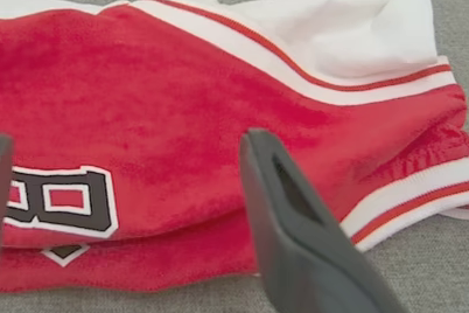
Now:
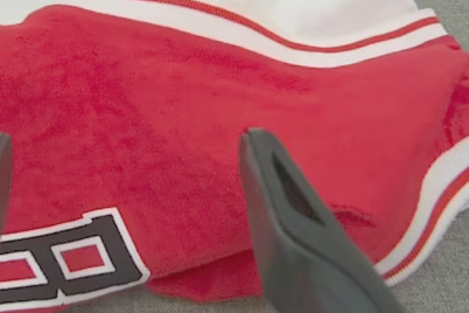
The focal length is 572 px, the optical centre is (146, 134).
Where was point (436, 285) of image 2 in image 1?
hidden
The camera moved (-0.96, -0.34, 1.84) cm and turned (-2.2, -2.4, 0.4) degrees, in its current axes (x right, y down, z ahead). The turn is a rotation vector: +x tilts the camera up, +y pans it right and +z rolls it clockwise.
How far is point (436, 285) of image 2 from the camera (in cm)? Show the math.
Match in image 1: hidden, so can't triangulate
Depth ≈ 18.0 cm
